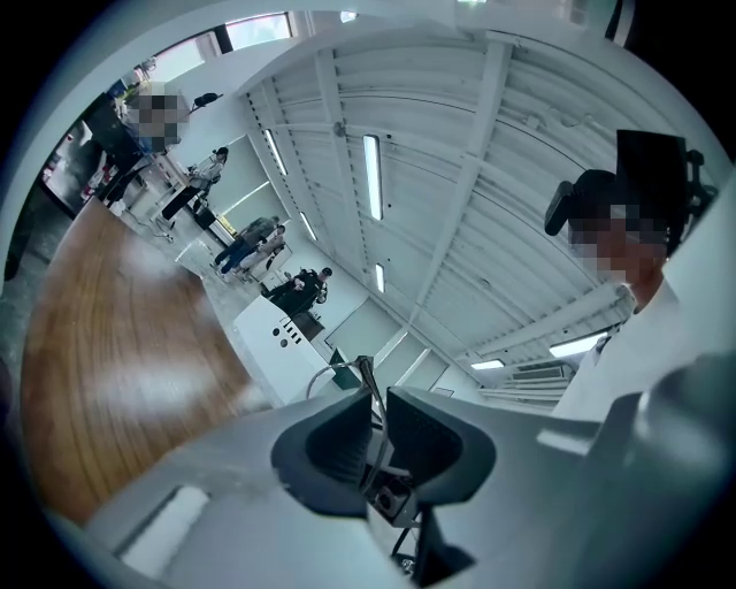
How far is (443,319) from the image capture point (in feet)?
12.780

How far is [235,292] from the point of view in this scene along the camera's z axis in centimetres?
293.3

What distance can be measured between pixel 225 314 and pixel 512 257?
12.585ft

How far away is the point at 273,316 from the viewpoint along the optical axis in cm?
213.2

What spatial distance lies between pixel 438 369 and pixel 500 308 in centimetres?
288.2

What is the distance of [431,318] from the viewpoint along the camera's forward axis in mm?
4046

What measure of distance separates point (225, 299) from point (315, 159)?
3.105 metres

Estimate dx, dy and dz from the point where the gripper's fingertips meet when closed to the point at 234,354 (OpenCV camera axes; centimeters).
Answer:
(-51.0, 14.6, 39.9)

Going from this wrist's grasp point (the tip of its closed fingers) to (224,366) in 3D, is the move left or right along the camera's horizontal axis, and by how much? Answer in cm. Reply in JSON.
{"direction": "left", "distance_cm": 46.9}

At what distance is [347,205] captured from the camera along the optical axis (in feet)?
9.701

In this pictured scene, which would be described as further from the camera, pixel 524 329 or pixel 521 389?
pixel 521 389

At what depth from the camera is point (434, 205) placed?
199.2 cm

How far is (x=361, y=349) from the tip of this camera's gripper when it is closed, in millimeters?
4757

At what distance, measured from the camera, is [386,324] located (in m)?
4.903

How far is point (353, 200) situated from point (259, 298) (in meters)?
2.310

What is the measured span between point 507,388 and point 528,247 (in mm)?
3366

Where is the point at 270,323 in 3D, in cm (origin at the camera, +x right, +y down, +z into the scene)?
(-137.2, 32.8, 210.0)

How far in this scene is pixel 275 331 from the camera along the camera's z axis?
6.763 feet

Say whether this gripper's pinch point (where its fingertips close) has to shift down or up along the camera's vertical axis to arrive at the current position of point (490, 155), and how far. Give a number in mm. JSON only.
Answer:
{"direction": "up", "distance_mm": 1313}

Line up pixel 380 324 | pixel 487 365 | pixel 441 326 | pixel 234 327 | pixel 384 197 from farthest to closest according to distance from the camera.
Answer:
pixel 380 324 → pixel 441 326 → pixel 487 365 → pixel 384 197 → pixel 234 327

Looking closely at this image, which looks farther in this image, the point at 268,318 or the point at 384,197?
the point at 384,197

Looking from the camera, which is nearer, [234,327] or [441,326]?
[234,327]

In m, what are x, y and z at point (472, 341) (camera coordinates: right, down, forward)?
(2.216, 0.952, 3.593)

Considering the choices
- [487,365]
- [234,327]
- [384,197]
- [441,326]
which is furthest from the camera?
[441,326]

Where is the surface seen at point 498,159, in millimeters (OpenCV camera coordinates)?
(1075, -1213, 1067)

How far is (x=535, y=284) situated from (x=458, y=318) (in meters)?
1.872

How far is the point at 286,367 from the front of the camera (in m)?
1.902
